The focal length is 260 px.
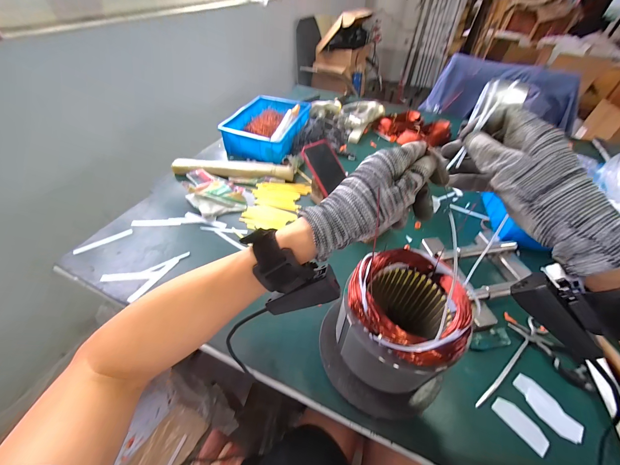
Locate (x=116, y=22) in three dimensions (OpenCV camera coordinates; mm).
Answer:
(-678, -734, 917)

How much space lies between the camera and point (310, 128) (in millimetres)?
805

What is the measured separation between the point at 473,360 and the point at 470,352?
0.014 metres

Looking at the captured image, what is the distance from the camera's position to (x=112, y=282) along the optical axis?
1.637 ft

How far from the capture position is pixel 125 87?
41.48 inches

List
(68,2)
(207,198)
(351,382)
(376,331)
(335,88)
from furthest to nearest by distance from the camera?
(335,88) → (68,2) → (207,198) → (351,382) → (376,331)

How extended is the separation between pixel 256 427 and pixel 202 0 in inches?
68.47

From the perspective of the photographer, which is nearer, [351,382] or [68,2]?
[351,382]

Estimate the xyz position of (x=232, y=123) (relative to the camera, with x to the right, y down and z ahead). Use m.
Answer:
(-0.241, -0.342, 0.821)

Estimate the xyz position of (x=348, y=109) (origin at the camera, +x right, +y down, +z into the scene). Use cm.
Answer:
(14.1, -44.6, 95.3)

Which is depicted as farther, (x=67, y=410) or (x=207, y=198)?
(x=207, y=198)

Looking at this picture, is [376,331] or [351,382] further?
[351,382]

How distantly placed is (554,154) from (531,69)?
104.6cm

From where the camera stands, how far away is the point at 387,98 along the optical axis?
97.79 inches

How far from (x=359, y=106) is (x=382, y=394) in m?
0.890

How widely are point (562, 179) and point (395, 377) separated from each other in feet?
0.975

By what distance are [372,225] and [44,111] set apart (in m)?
1.130

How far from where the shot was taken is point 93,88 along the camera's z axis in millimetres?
940

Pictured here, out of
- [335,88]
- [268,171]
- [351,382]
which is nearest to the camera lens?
[351,382]

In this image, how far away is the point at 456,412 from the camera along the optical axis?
38.3 cm

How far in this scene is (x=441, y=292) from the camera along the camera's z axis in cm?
34.3

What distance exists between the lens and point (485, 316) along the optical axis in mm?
449

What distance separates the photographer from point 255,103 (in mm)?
927
